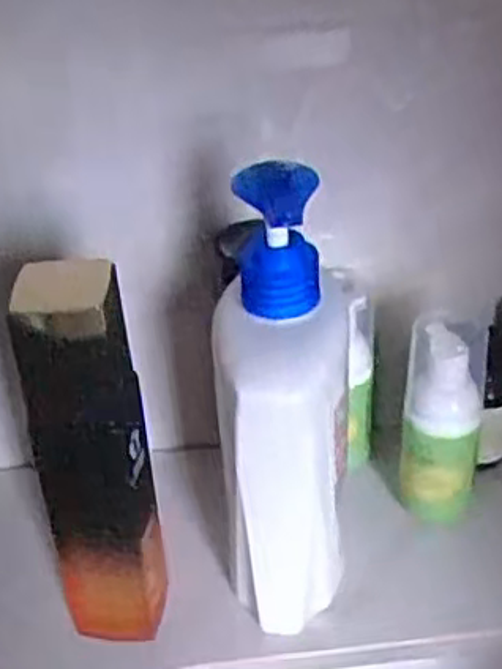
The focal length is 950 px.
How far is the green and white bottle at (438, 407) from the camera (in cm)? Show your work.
Edge pixels: (451, 319), (434, 522)
Actual size ≈ 9.4 cm
Size in pixels = √((451 − 434)² + (522 − 319)²) = 204 px
Depth = focal length × actual size / size in pixels = 950 × 9.4 / 204 = 43.8 cm
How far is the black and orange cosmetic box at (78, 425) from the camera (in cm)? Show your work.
Edge pixels: (56, 259), (128, 640)
Actual size ≈ 15.5 cm
Size in pixels = √((128 − 56)² + (640 − 259)²) = 388 px
Depth = focal length × actual size / size in pixels = 950 × 15.5 / 388 = 38.0 cm
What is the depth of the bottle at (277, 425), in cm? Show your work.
Edge pixels: (280, 160), (277, 633)
Actual size ≈ 18.7 cm
Size in pixels = √((280 − 277)² + (633 − 160)²) = 473 px
Depth = focal length × actual size / size in pixels = 950 × 18.7 / 473 = 37.6 cm
